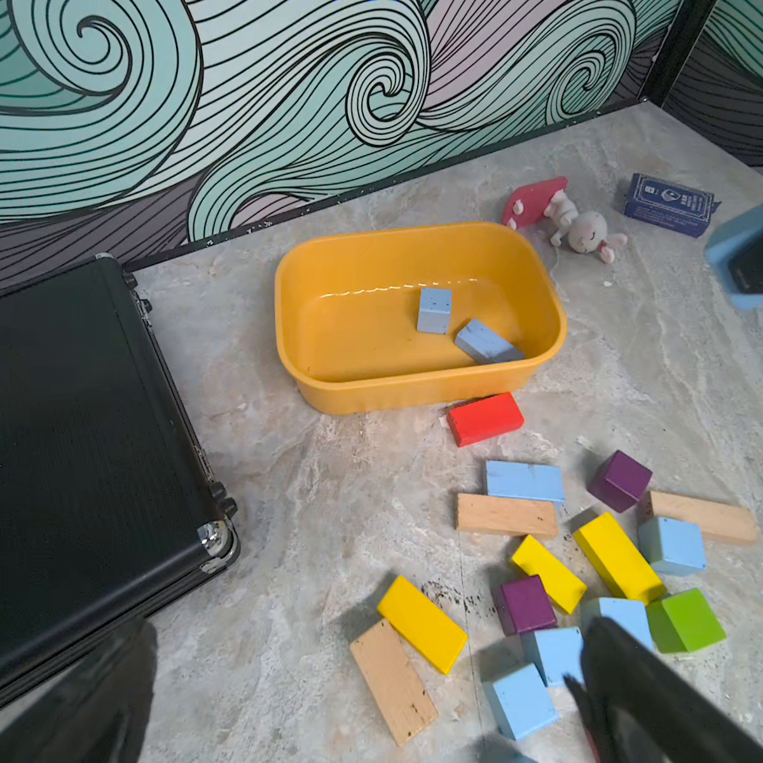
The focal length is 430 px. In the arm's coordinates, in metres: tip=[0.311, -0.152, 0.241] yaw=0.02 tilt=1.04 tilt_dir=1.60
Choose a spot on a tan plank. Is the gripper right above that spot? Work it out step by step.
Tan plank: pixel (407, 708)
Where the gripper would land: (373, 664)
Error right in the picture ~ 0.021 m
Error up in the picture ~ -0.021 m
Picture right, in the arm's axes = (cos(yaw), sin(yaw)) = (cos(0.02), sin(0.02)) = (1.000, 0.020)
Picture up, in the arm's axes = (-sin(yaw), cos(yaw)) = (-0.020, 1.000)
Move = error right * picture right + error up * picture up = 0.021 * (1.000, 0.020) + (-0.021) * (-0.020, 1.000) = (0.021, -0.021) m
New position = tip + move = (0.311, -0.152) + (0.021, -0.021) = (0.332, -0.173) m
Length of the move = sqrt(0.021**2 + (-0.021)**2) = 0.030 m
Lined up (within 0.02 m)? 0.030 >= 0.02, so no
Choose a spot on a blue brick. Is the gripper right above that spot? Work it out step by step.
Blue brick: pixel (517, 695)
Where the gripper would land: (373, 664)
Error right in the picture ~ 0.089 m
Error up in the picture ~ -0.016 m
Picture right, in the arm's axes = (cos(yaw), sin(yaw)) = (cos(0.02), sin(0.02)) = (1.000, 0.020)
Picture up, in the arm's axes = (-sin(yaw), cos(yaw)) = (-0.020, 1.000)
Move = error right * picture right + error up * picture up = 0.089 * (1.000, 0.020) + (-0.016) * (-0.020, 1.000) = (0.089, -0.014) m
New position = tip + move = (0.311, -0.152) + (0.089, -0.014) = (0.400, -0.166) m
Length of the move = sqrt(0.089**2 + (-0.014)**2) = 0.090 m
Lined up (within 0.02 m)? 0.090 >= 0.02, so no
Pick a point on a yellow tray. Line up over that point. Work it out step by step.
Yellow tray: pixel (360, 361)
Where the gripper would land: (373, 664)
Error right in the picture ~ -0.009 m
Error up in the picture ~ 0.237 m
Picture right, in the arm's axes = (cos(yaw), sin(yaw)) = (cos(0.02), sin(0.02)) = (1.000, 0.020)
Picture up, in the arm's axes = (-sin(yaw), cos(yaw)) = (-0.020, 1.000)
Move = error right * picture right + error up * picture up = -0.009 * (1.000, 0.020) + 0.237 * (-0.020, 1.000) = (-0.014, 0.237) m
New position = tip + move = (0.311, -0.152) + (-0.014, 0.237) = (0.297, 0.085) m
Length of the move = sqrt((-0.014)**2 + 0.237**2) = 0.237 m
Lined up to begin with (within 0.02 m)? 0.237 >= 0.02, so no
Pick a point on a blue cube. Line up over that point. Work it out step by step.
Blue cube: pixel (670, 538)
Where the gripper would land: (373, 664)
Error right in the picture ~ 0.215 m
Error up in the picture ~ 0.071 m
Picture right, in the arm's axes = (cos(yaw), sin(yaw)) = (cos(0.02), sin(0.02)) = (1.000, 0.020)
Picture up, in the arm's axes = (-sin(yaw), cos(yaw)) = (-0.020, 1.000)
Move = error right * picture right + error up * picture up = 0.215 * (1.000, 0.020) + 0.071 * (-0.020, 1.000) = (0.214, 0.075) m
New position = tip + move = (0.311, -0.152) + (0.214, 0.075) = (0.525, -0.077) m
Length of the move = sqrt(0.214**2 + 0.075**2) = 0.227 m
Lined up to begin with (within 0.02 m)? 0.227 >= 0.02, so no
